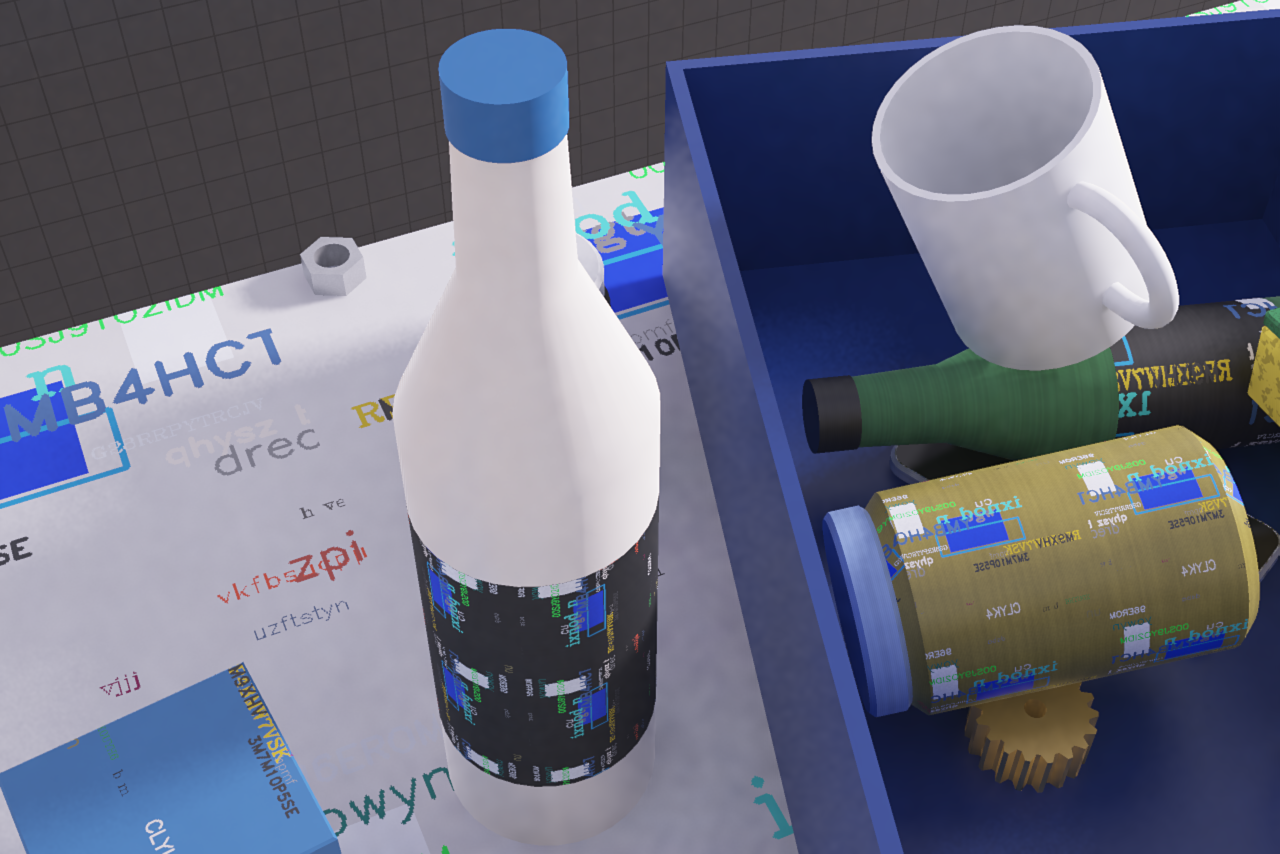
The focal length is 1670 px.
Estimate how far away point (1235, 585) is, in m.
0.548
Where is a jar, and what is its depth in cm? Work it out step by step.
Location: (1042, 573)
Endpoints: (1019, 460), (1069, 684)
Apparent size = sqrt((1069 - 1019)^2 + (684 - 460)^2) = 230 px
True size: about 7.8 cm
Distance = focal length * true size / apparent size = 1670 * 7.8 / 230 = 56.6 cm
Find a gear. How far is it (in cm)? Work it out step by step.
Location: (1034, 735)
Endpoints: (978, 754), (1096, 729)
Apparent size = sqrt((1096 - 978)^2 + (754 - 729)^2) = 121 px
True size: about 4.2 cm
Distance = focal length * true size / apparent size = 1670 * 4.2 / 121 = 58.0 cm
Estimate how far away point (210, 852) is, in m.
0.442
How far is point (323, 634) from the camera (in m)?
0.647
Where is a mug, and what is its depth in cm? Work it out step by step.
Location: (1038, 229)
Endpoints: (959, 38), (1077, 362)
Apparent size = sqrt((1077 - 959)^2 + (362 - 38)^2) = 345 px
True size: about 13.0 cm
Distance = focal length * true size / apparent size = 1670 * 13.0 / 345 = 62.9 cm
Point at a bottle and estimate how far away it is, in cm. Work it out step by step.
Location: (531, 474)
Endpoints: (396, 437), (659, 437)
Apparent size = 659 - 396 = 263 px
True size: about 7.3 cm
Distance = focal length * true size / apparent size = 1670 * 7.3 / 263 = 46.4 cm
